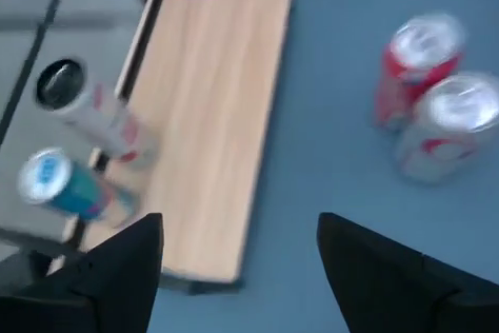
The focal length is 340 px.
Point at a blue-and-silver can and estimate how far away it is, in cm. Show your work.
Location: (61, 185)
Endpoints: (71, 213), (86, 166)
Span in the image = √((86 - 71)² + (213 - 166)²) = 49 px
Actual span ≈ 4.6 cm
Distance = focal length × actual span / span in the image = 340 × 4.6 / 49 = 31.9 cm
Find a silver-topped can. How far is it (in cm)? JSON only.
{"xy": [73, 96], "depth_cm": 30.3}
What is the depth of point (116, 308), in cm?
6.7
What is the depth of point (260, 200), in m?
0.43
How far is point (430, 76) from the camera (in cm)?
31.2
